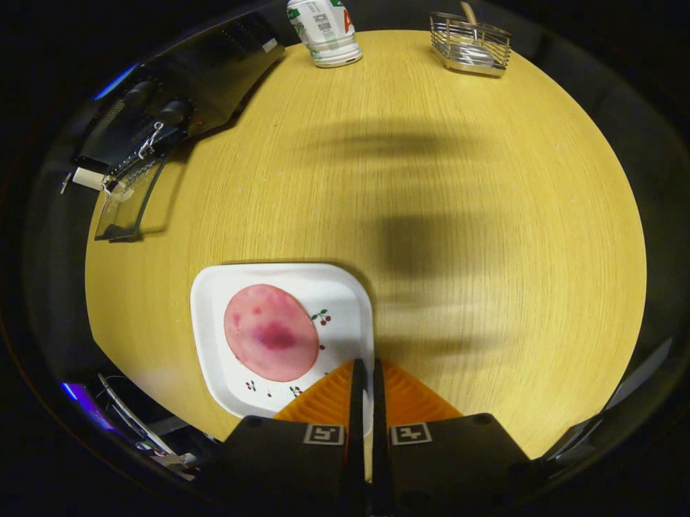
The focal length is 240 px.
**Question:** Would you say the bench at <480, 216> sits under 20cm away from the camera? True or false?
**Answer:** true

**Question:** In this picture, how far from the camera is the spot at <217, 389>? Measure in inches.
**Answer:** 6.5

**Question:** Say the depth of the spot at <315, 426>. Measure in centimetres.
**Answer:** 6.4

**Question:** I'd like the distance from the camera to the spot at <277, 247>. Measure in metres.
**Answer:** 0.183

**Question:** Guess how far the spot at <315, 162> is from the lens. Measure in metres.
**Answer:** 0.180

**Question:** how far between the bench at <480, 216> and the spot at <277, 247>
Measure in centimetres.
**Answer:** 15.2

